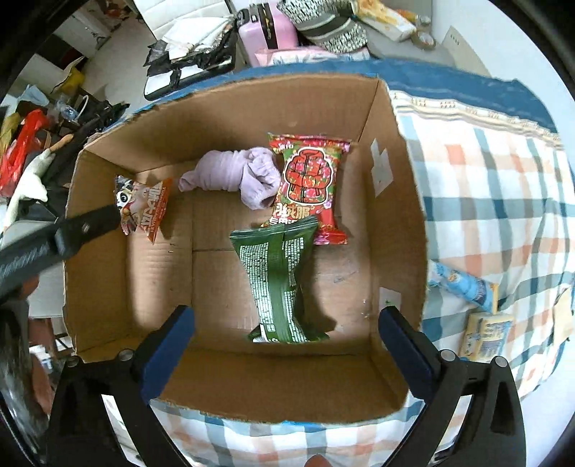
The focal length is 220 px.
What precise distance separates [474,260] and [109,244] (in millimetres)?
467

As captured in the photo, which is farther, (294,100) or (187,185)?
(187,185)

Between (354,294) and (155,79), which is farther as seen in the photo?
(155,79)

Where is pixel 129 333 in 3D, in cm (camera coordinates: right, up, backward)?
(-22.4, -12.8, -23.9)

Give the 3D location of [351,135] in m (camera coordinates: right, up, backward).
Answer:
(0.070, 0.114, -0.208)

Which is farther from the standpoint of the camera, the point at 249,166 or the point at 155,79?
the point at 155,79

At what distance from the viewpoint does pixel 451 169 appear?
0.684 feet

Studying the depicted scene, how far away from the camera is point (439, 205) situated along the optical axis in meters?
0.211

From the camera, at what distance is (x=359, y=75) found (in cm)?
12.8

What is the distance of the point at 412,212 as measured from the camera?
0.405 feet

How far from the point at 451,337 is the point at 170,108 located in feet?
1.279

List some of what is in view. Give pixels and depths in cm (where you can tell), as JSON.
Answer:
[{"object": "red snack bag", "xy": [309, 183], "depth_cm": 19.8}, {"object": "open cardboard box", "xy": [399, 201], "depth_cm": 14.1}, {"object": "sheet", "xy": [485, 179]}, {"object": "orange panda snack bag", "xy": [143, 208], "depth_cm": 21.0}, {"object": "green snack bag", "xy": [280, 280], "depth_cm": 17.3}]

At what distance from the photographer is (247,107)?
0.548ft

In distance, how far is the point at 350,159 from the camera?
21.9cm

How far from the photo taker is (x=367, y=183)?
0.207 meters

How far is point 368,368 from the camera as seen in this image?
0.567 feet

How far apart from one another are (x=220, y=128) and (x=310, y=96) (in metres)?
0.094

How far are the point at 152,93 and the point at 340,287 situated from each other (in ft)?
3.272
